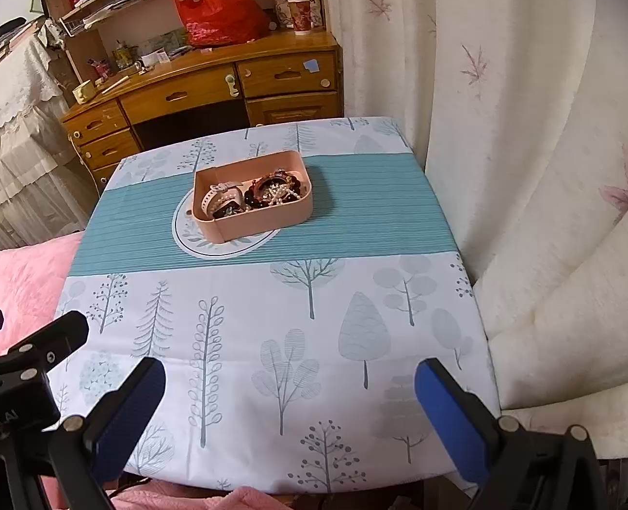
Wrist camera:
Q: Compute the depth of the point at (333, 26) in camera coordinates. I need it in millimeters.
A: Its depth is about 843 millimeters.
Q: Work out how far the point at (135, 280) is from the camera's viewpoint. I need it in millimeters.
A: About 394 millimeters.
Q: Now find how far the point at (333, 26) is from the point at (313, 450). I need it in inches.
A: The distance is about 46.7 inches.
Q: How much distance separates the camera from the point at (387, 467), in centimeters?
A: Depth: 24.1 centimeters.
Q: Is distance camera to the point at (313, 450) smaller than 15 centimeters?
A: nope
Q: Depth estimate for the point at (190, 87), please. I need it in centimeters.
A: 88.0 centimeters or so.
